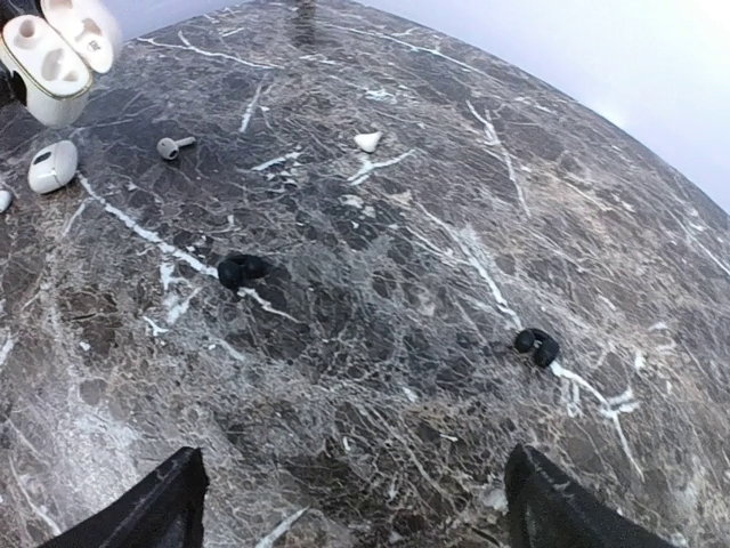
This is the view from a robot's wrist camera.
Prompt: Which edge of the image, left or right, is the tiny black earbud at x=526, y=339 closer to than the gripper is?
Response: right

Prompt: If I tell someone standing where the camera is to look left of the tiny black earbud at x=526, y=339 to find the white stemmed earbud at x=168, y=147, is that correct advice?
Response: yes

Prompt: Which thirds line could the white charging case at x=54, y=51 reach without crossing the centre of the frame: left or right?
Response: left

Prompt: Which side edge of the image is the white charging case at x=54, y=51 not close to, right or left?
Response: right

